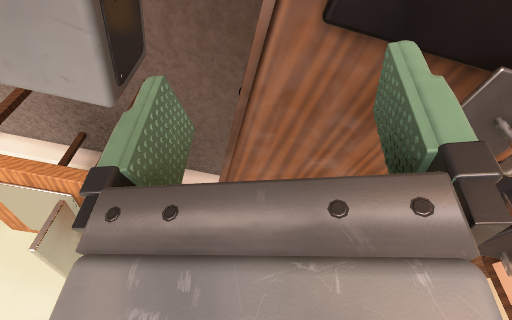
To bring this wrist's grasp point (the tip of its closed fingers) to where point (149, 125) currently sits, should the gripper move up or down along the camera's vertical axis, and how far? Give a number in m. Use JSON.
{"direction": "down", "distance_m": 0.018}

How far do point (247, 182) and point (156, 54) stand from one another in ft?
3.908

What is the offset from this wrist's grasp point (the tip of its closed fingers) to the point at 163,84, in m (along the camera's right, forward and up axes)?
(-0.050, -0.006, 0.003)

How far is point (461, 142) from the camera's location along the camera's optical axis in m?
0.071

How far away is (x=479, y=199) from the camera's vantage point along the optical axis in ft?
0.208

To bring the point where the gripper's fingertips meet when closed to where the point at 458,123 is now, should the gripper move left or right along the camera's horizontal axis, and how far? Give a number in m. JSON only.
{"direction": "right", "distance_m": 0.050}

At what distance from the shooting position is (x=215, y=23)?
981mm

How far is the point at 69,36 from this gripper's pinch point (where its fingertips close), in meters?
0.130

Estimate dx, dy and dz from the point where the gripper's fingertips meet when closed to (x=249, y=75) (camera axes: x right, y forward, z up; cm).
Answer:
(-1.5, 15.3, 5.8)

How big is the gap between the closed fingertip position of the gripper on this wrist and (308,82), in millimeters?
170

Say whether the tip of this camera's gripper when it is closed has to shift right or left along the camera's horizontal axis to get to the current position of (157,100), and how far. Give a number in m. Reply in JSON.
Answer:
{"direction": "left", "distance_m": 0.051}

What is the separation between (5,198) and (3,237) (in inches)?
23.75

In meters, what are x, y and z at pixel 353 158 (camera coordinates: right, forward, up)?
(0.138, 0.373, 0.002)

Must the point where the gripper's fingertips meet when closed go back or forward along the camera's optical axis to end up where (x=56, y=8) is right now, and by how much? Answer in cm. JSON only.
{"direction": "forward", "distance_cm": 1.8}

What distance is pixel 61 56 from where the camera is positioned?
0.168 m

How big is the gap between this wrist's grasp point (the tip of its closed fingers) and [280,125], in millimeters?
208

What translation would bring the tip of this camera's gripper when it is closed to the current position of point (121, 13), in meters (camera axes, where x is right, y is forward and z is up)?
(-0.099, 0.051, 0.067)

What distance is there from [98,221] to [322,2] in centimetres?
23.1

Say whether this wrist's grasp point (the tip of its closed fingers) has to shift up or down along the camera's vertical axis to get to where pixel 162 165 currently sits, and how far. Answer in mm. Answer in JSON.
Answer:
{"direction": "down", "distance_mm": 34}

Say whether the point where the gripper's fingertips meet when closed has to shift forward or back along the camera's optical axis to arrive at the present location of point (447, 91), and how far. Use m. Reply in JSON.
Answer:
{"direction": "back", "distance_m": 0.045}
